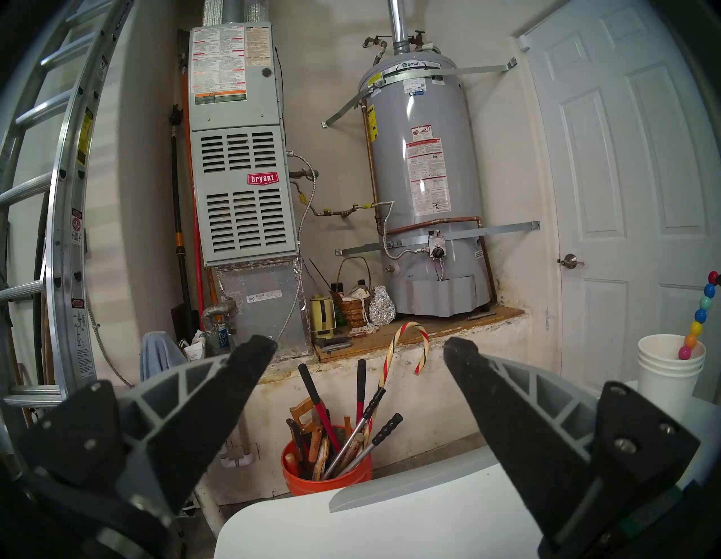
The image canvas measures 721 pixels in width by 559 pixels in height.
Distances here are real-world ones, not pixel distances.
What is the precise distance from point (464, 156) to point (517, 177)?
299 millimetres

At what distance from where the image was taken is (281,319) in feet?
4.018

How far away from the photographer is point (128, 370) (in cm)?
89.1

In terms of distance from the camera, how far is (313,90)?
175.7 centimetres

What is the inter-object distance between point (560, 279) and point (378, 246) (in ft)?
3.131

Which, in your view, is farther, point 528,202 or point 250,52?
point 528,202

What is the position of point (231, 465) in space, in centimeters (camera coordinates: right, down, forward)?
(-51.3, 75.2, 99.1)

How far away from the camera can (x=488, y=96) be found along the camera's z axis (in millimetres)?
1409

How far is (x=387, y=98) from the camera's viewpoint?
1.384 m

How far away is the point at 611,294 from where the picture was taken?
39.70 inches

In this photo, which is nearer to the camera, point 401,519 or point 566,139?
point 401,519

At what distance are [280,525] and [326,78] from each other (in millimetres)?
2263

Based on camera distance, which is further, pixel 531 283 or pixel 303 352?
pixel 531 283

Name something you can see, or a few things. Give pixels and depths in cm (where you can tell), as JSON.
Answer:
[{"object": "orange bucket", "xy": [328, 468], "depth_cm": 92.9}, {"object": "bead string", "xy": [700, 316]}]

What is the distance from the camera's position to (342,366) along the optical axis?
1114 mm

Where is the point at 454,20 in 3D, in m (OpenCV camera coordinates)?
(0.620, -1.685, 1.478)

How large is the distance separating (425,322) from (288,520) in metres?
1.273

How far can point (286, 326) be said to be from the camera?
48.53 inches
